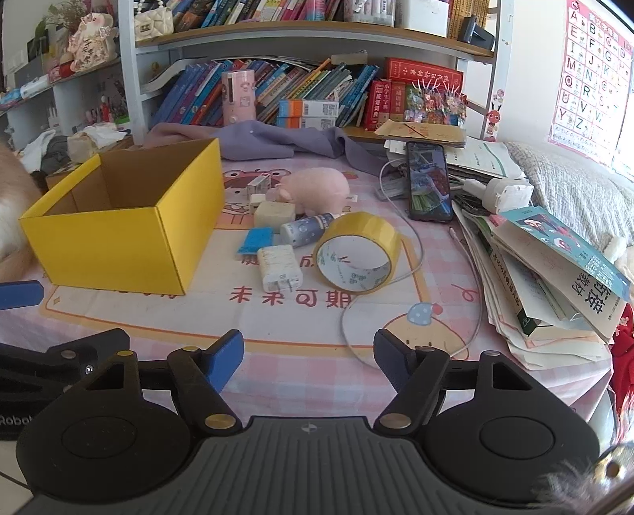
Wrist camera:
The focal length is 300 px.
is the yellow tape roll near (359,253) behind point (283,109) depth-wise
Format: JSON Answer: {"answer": false}
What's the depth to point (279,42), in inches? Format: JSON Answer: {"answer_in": 28.1}
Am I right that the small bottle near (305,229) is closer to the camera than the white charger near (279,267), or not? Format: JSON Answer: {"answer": false}
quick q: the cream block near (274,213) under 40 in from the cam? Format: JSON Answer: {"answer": true}
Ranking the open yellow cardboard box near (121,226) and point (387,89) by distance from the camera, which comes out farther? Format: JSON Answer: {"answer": "point (387,89)"}
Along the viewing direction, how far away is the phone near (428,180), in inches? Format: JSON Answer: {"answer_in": 19.1}
